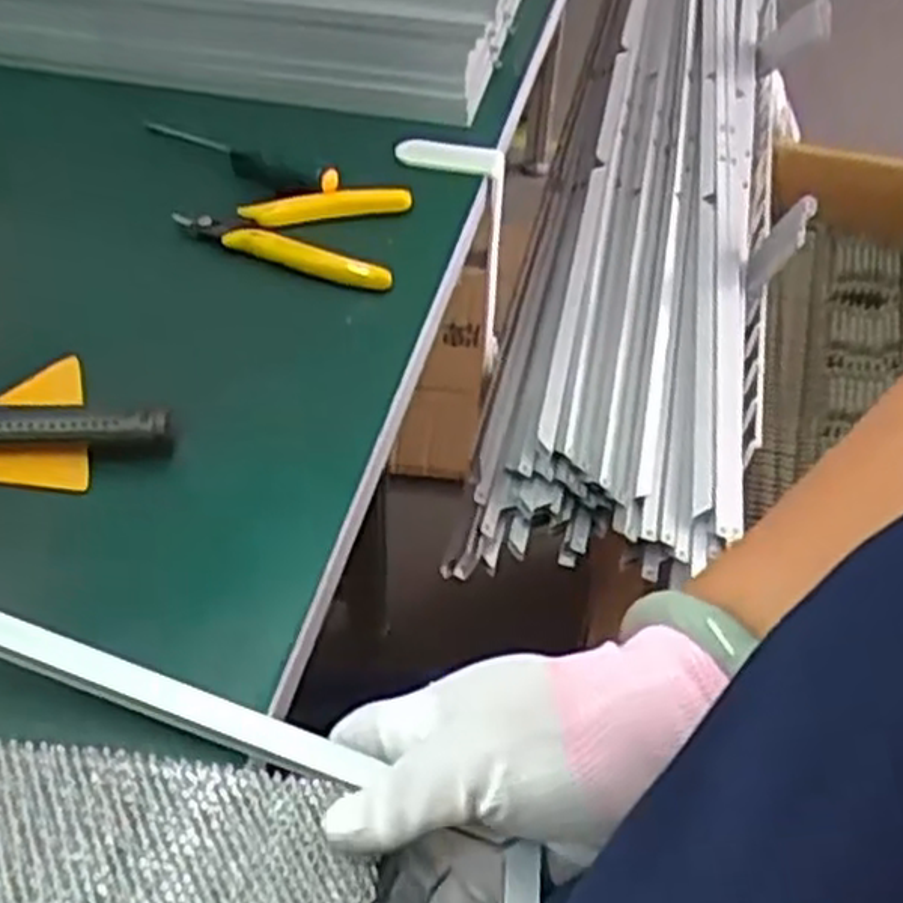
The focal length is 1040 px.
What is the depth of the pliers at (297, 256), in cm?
54.8
